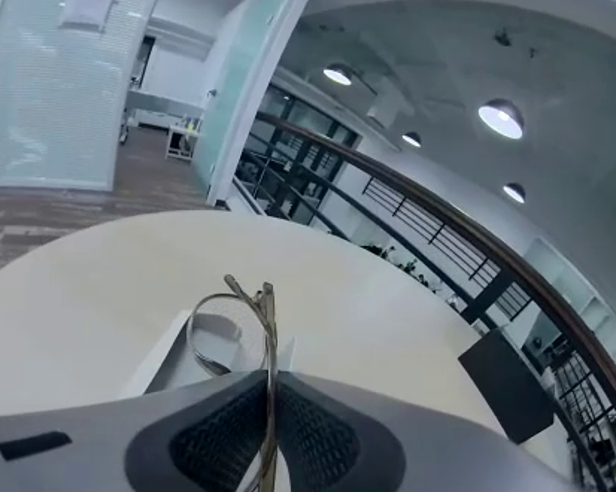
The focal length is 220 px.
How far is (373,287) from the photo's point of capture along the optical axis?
0.438 metres

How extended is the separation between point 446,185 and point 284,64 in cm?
484.1

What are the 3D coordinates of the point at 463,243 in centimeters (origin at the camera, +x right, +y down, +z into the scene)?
(405.4, -11.5, 543.8)

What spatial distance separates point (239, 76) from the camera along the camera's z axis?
171.5cm

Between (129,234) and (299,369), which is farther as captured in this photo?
(129,234)

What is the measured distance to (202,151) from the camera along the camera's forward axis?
229.7 cm

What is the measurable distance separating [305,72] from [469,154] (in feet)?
14.012

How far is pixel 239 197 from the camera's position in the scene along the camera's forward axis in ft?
7.448

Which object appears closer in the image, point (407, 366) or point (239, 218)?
point (407, 366)

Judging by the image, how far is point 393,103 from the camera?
4195 millimetres

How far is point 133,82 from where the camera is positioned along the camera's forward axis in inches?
113.85

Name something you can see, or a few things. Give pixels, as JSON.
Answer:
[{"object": "glasses case", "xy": [169, 339]}]

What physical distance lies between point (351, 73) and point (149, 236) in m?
4.523

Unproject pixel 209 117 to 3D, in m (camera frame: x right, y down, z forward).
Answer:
(-1.057, -1.477, 2.218)

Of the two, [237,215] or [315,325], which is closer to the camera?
[315,325]

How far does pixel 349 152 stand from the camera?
1184 millimetres

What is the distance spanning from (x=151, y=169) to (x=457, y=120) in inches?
241.96

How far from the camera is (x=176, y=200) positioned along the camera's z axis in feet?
6.215
